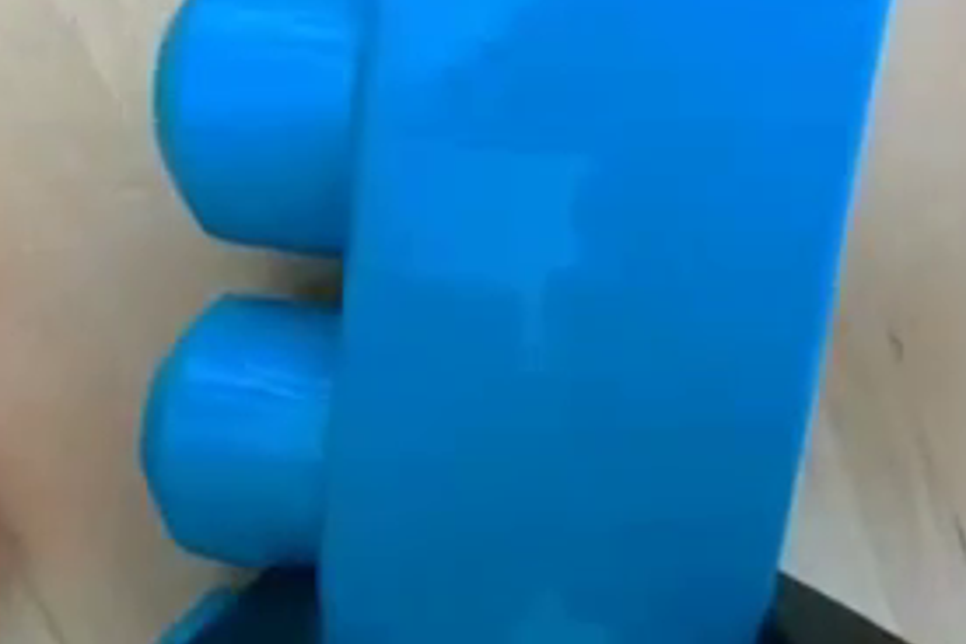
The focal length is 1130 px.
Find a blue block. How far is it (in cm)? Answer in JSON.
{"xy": [526, 110], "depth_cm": 8.2}
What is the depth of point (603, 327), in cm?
8.6
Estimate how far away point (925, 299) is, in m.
0.12
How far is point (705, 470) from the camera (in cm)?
8.8
